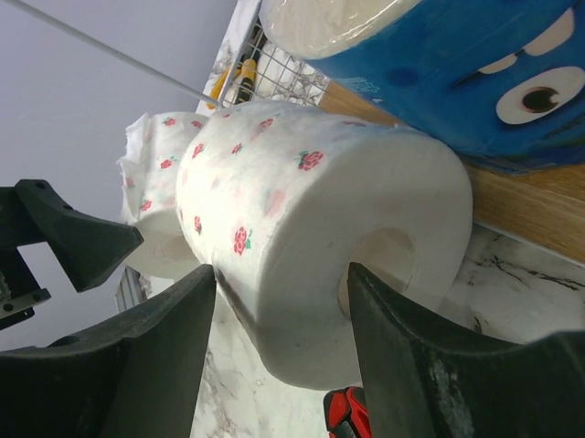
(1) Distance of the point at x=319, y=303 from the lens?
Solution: 5.0in
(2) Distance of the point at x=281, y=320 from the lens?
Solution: 4.8in
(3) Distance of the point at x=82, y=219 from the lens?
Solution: 10.1in
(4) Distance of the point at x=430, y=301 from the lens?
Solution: 6.5in
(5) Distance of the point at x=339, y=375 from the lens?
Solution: 5.9in
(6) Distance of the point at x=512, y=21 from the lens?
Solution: 3.0in
